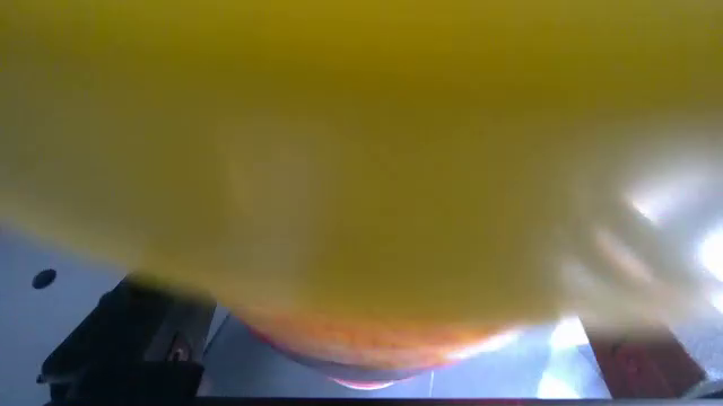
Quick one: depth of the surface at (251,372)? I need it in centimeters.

About 18.4 cm.

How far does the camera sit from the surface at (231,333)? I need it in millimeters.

About 191 mm.

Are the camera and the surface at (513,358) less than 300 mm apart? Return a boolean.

True

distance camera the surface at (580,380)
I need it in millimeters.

About 191 mm.

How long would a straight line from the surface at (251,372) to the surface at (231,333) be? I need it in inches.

About 0.9 in.

